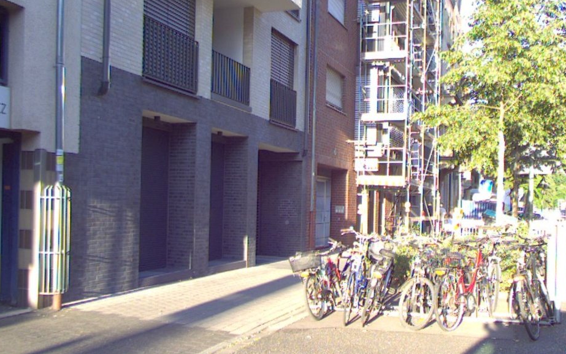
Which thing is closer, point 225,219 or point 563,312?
point 563,312

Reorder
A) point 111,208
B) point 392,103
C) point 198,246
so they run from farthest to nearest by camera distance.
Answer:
point 392,103 > point 198,246 > point 111,208

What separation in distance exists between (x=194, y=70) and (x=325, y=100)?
7519 mm

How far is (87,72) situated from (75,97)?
0.42 meters

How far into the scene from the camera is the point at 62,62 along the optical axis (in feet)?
26.9

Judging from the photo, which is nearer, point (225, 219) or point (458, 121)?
point (458, 121)

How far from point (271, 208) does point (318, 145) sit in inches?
92.1

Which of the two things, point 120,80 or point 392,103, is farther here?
point 392,103

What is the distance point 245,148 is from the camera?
13.9 meters

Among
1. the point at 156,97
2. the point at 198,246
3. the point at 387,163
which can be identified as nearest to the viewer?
the point at 156,97

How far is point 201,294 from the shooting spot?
940 centimetres

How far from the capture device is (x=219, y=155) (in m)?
13.8

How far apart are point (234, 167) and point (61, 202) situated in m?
6.15

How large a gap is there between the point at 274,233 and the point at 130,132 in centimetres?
803

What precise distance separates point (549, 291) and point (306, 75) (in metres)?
10.8

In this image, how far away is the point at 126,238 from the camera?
9705 millimetres

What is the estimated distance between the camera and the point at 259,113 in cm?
1431

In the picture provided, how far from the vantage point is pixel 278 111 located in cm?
1552

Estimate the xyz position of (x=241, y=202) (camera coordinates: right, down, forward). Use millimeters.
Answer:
(-936, 551, 13832)

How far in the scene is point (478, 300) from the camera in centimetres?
788

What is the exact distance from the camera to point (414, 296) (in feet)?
26.8

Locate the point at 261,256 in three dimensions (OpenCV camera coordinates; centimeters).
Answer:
(-56, 204, 1609)

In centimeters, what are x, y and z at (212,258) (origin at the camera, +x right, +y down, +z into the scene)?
(-156, 174, 1344)
